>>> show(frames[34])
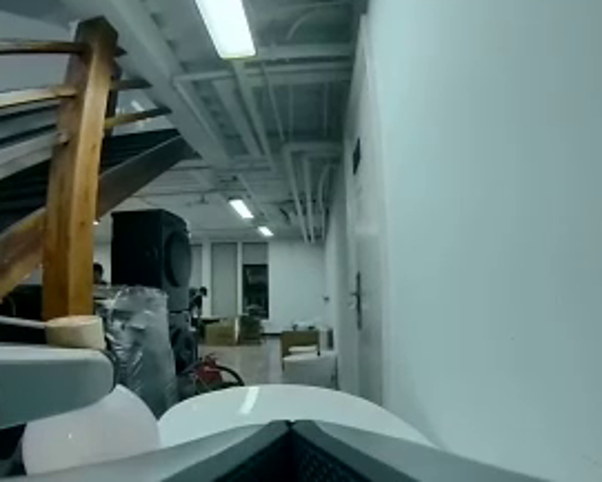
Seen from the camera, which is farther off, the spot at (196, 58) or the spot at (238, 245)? The spot at (238, 245)
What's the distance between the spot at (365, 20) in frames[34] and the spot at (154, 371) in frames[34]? 1.92 m
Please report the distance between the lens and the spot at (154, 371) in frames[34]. 1.67 m
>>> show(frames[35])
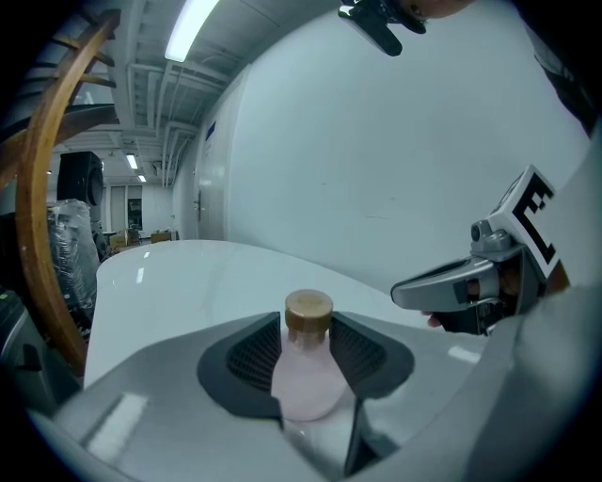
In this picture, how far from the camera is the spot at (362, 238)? 0.35 m
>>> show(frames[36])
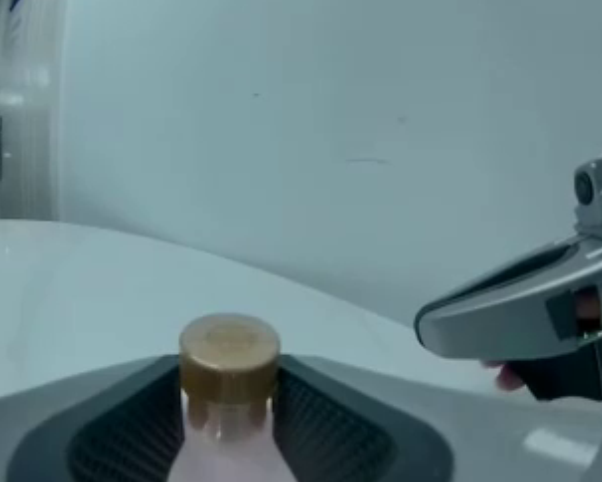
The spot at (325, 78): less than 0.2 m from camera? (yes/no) No
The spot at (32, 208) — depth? 0.78 m
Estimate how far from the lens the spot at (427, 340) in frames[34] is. 0.66 m
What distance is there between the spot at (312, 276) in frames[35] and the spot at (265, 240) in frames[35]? 0.31 m
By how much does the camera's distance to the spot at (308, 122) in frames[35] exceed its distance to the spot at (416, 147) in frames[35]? 0.16 m
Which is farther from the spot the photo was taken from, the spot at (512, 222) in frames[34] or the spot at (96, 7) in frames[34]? The spot at (96, 7) in frames[34]
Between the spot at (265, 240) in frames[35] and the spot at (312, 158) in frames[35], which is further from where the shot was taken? The spot at (265, 240) in frames[35]
